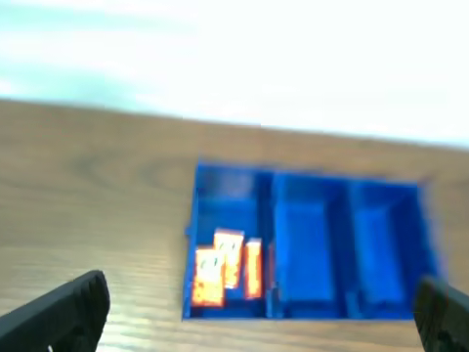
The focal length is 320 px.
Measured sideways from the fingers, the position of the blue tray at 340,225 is 9.7 cm to the right.
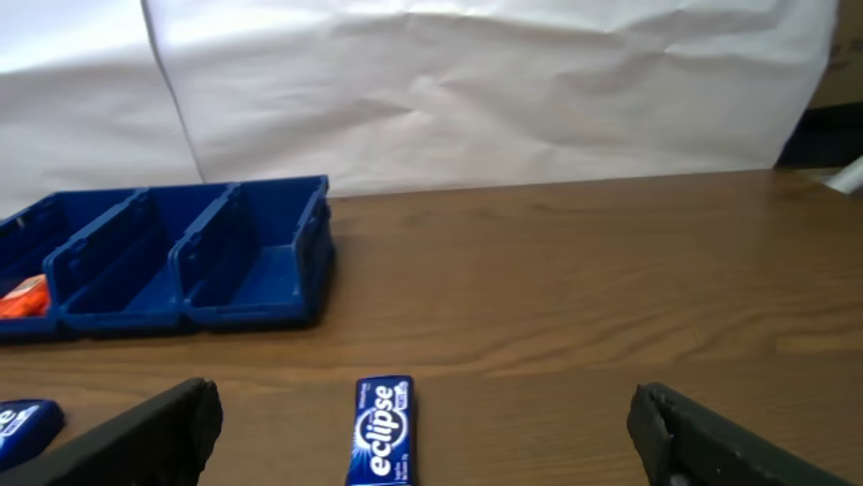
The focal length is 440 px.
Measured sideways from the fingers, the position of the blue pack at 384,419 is 2.9 cm to the left.
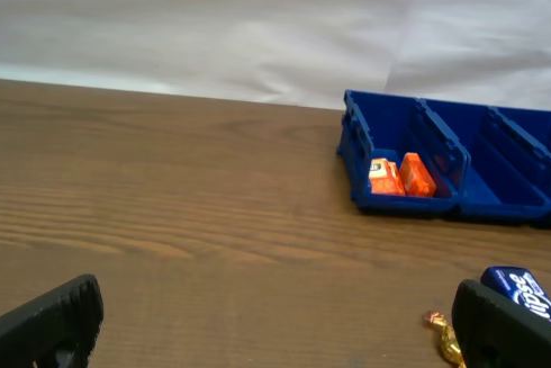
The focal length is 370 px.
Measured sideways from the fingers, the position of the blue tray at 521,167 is 26.6 cm to the right.
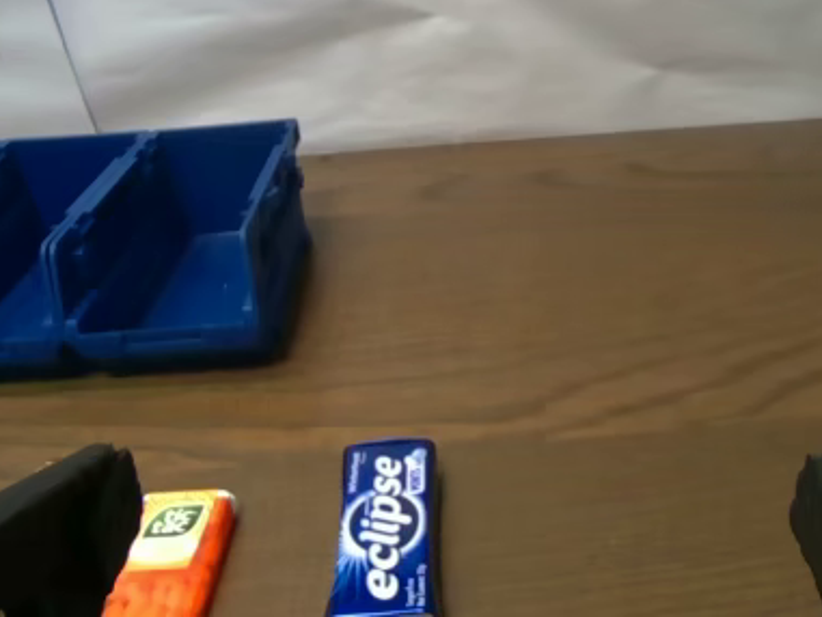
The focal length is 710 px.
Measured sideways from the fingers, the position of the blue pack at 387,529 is 3.4 cm to the left.
